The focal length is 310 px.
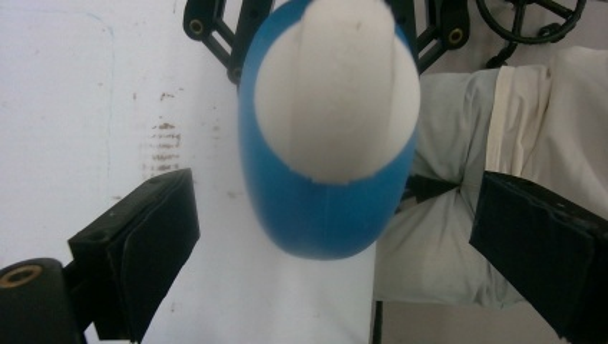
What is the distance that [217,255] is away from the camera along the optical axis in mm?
343

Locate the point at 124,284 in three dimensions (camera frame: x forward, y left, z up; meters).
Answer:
(0.063, 0.037, -0.023)

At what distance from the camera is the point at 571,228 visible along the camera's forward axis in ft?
0.21

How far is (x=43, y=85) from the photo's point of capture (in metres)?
0.34

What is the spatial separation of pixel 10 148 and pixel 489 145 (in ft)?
1.97

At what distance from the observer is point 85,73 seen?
0.34 m

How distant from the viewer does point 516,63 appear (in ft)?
3.24

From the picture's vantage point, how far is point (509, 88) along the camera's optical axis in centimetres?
44.3

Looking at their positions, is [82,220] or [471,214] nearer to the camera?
[82,220]

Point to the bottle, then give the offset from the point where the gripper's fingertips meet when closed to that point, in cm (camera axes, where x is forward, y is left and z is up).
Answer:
(323, 208), offset (-4.3, 0.5, -0.1)

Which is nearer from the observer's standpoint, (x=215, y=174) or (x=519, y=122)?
(x=215, y=174)

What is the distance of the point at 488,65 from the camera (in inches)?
39.71

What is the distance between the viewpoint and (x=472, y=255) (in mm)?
463

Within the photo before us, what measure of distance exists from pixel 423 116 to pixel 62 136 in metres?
0.47

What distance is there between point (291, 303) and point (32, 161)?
0.32m

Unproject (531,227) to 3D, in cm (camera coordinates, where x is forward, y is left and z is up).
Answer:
(7.3, -5.4, -1.3)

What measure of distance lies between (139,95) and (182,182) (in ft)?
0.99

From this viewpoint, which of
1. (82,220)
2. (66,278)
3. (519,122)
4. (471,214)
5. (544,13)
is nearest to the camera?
(66,278)
